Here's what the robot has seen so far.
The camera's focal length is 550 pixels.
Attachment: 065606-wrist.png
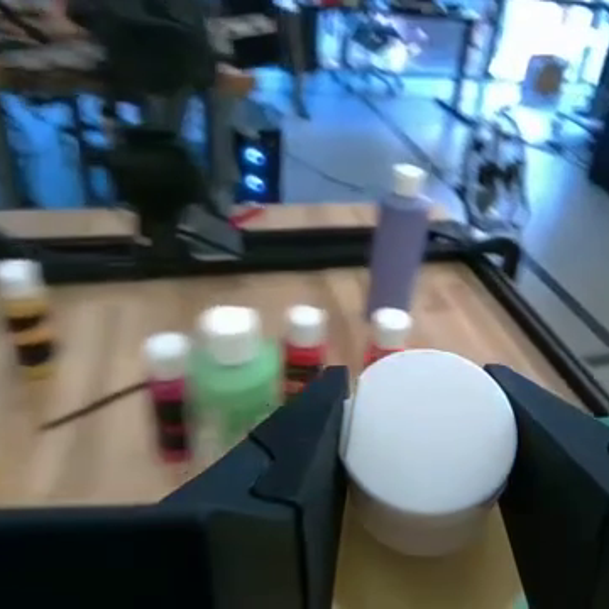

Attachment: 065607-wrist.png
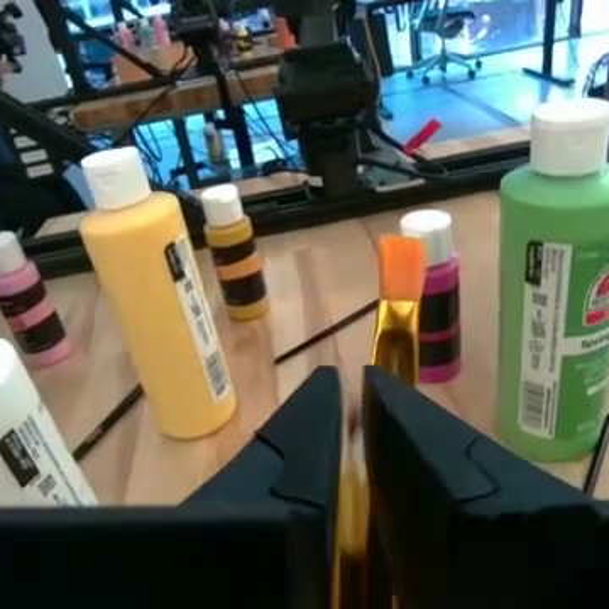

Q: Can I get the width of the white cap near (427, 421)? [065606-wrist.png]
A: 2.6 centimetres
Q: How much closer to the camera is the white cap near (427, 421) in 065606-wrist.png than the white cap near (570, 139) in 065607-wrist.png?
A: 11.1 centimetres
